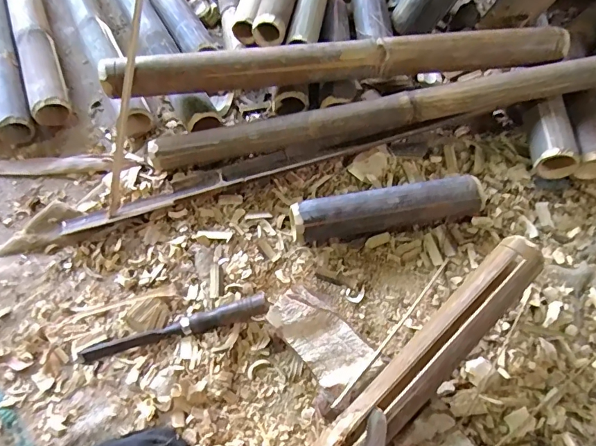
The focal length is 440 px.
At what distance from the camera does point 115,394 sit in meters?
0.527

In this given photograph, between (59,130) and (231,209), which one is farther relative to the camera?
(59,130)

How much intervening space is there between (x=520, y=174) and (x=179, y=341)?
0.529 metres

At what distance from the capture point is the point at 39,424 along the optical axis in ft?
1.664

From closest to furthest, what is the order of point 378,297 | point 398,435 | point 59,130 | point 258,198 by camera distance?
1. point 398,435
2. point 378,297
3. point 258,198
4. point 59,130

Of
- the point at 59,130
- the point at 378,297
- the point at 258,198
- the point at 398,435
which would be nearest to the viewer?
the point at 398,435

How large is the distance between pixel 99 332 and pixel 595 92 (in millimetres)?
754

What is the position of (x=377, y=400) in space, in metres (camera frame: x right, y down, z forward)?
(0.080, 0.180, 0.445)

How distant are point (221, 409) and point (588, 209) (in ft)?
1.866

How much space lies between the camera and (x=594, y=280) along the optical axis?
58.1cm

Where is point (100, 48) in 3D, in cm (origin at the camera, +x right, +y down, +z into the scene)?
(-32.1, -28.3, 71.3)

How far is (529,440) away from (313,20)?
0.632 m

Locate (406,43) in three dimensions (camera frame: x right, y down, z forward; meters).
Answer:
(0.151, -0.250, 0.613)

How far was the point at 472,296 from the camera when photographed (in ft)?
1.555

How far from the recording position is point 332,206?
577mm

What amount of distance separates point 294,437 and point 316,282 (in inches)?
7.46

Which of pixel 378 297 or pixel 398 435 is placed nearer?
pixel 398 435

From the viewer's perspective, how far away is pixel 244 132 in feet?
2.082

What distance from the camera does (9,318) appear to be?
0.567m

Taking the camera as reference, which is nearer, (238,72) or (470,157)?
(238,72)

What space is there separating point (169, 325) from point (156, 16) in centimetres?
54.4

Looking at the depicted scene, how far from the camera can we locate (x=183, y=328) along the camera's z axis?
54.4 cm

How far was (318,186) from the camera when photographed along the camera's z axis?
2.126ft
